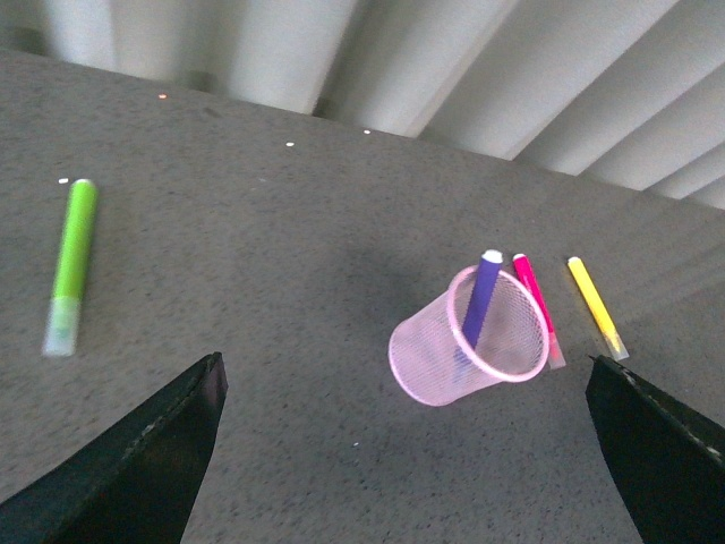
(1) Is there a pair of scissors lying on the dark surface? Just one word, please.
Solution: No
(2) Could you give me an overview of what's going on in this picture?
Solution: A dark grey surface with light specks holds a few brightly coloured markers and a pale pink mesh cup lying tipped over. Pale, ridged material runs along the top of the view, and two black gripper fingers reach in from the bottom corners.
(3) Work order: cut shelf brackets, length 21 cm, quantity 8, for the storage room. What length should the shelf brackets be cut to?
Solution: 21 cm
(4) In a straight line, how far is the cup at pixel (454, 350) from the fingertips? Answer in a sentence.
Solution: The distance from the fingertips to the cup at pixel (454, 350) is 215 mm.
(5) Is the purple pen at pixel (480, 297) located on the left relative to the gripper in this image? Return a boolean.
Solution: false
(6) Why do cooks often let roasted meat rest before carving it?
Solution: Resting helps the meat hold on to its juices so that less runs out when it is cut.
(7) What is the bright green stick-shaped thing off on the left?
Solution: It looks like a green marker with a pale, translucent end.
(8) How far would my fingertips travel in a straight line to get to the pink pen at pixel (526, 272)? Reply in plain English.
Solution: Distance from the fingertips to the pink pen at pixel (526, 272): 441 mm.
